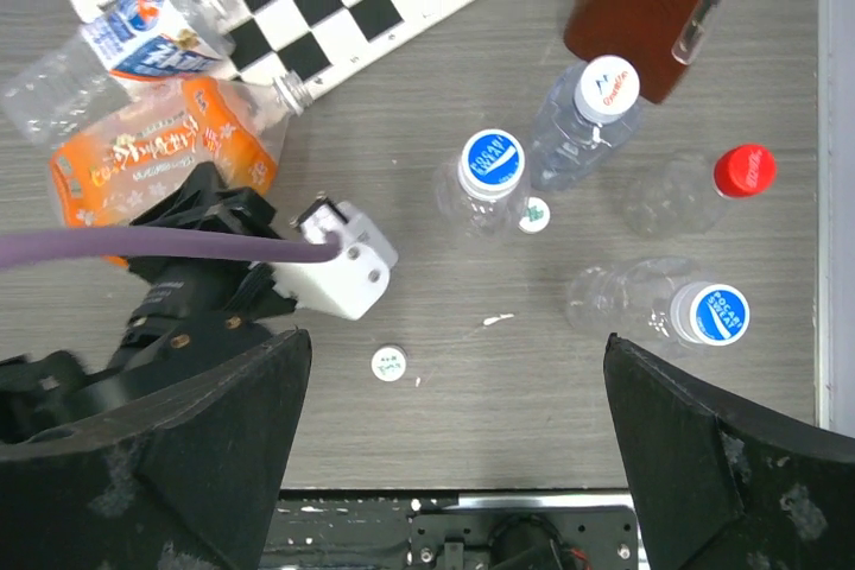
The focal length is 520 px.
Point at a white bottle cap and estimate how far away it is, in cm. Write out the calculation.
Pixel: (606, 95)
Edges: (585, 68), (627, 110)
Span in pixels = sqrt((627 - 585)**2 + (110 - 68)**2) = 59 px
Real span ~ 3.2 cm
Depth = focal length * real span / span in pixels = 520 * 3.2 / 59 = 28.2 cm
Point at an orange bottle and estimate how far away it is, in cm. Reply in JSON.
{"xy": [200, 119], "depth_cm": 36.5}
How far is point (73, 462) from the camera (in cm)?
6.1
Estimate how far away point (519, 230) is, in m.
0.45
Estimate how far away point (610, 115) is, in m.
0.28
